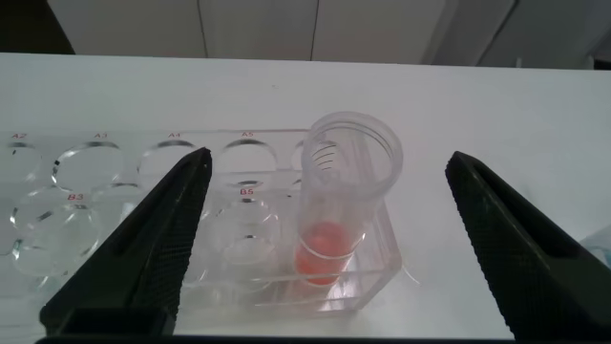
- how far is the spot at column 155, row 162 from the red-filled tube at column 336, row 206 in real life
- 9.5 centimeters.
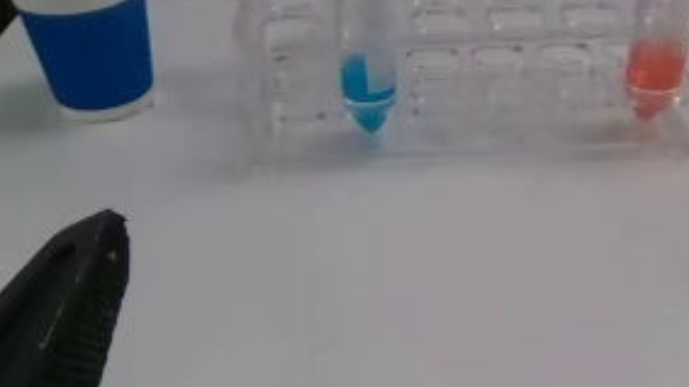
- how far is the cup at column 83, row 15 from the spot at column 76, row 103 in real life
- 5.8 centimeters.
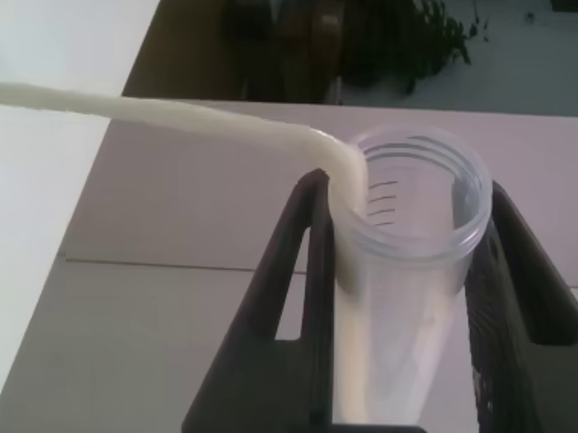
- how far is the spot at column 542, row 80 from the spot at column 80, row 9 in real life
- 423.4 centimeters.
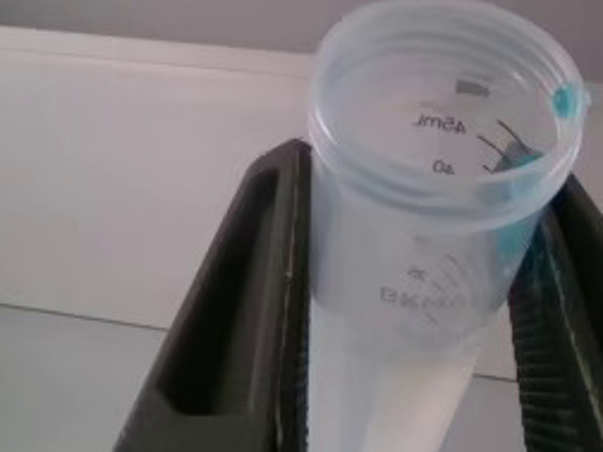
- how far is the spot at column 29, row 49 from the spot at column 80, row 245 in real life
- 28.3 centimeters.
